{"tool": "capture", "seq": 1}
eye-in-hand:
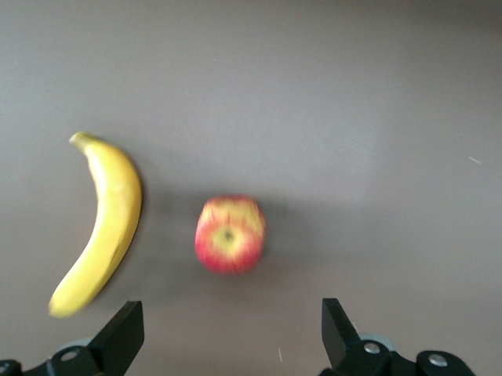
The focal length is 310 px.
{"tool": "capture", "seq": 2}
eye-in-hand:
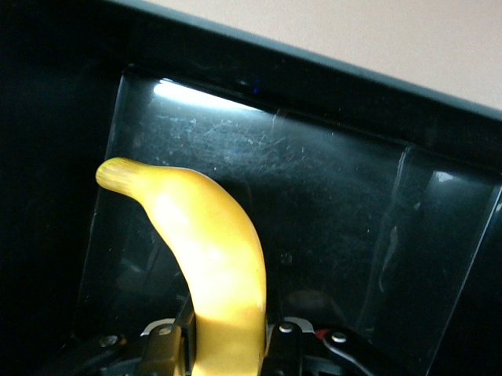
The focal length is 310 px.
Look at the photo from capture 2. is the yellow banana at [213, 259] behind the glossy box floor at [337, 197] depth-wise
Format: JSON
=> {"answer": false}
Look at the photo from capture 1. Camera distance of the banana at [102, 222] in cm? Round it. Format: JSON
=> {"answer_cm": 30}
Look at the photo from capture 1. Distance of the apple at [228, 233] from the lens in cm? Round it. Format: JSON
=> {"answer_cm": 28}
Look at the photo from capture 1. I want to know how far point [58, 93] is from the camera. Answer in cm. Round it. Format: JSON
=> {"answer_cm": 32}
